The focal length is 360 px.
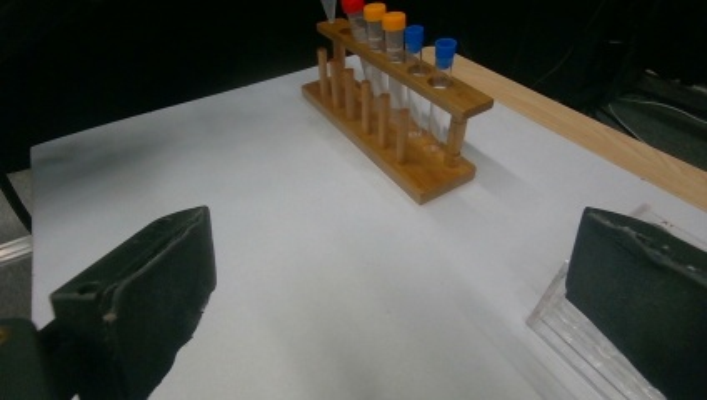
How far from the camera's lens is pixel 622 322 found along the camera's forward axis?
74 millimetres

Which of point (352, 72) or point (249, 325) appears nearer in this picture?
point (249, 325)

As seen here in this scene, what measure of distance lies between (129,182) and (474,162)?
1.135 ft

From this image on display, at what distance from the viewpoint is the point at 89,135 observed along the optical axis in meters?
0.416

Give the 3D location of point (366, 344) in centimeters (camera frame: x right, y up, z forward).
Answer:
(0.9, -9.5, 23.6)

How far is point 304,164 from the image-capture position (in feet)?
1.221

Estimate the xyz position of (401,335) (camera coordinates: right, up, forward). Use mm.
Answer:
(32, -91, 240)

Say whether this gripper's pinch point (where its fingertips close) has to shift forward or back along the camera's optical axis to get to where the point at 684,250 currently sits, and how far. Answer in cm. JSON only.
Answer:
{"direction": "back", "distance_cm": 4.6}

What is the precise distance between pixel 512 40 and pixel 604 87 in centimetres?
44.3

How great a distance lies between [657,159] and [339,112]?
1.173ft

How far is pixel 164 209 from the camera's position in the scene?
32.9cm

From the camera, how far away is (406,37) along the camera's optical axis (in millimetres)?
312

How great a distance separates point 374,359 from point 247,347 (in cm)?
8.3

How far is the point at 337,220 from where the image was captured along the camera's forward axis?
0.316 meters

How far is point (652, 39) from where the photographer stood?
1.313m

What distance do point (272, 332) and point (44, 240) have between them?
22.2 centimetres

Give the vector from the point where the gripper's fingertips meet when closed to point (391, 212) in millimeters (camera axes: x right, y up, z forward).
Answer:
(25, -5, 209)

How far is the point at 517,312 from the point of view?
0.251 m

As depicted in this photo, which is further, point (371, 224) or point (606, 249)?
point (371, 224)

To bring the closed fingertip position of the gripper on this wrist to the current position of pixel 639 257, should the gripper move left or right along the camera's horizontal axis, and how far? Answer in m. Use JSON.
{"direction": "right", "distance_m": 0.047}

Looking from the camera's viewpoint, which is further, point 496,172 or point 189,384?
point 496,172

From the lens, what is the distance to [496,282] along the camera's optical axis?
10.57 inches

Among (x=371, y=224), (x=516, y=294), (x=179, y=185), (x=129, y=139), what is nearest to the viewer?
(x=516, y=294)

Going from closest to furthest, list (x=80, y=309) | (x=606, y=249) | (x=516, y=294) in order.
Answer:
(x=80, y=309)
(x=606, y=249)
(x=516, y=294)

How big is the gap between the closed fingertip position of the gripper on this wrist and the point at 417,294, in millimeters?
167

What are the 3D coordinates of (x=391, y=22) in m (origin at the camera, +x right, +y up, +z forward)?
(0.034, 0.157, 0.321)

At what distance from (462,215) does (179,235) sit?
27.7 cm
